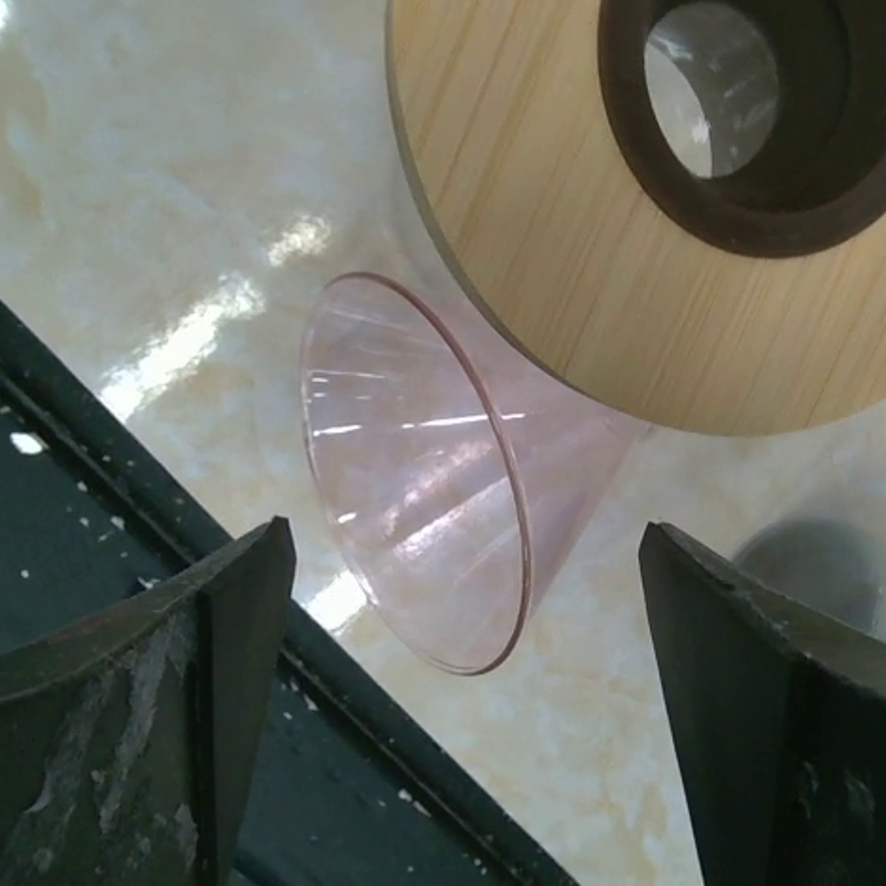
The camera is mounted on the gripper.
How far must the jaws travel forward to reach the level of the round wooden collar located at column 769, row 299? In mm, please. About 13mm
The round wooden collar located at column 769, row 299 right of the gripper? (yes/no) Yes
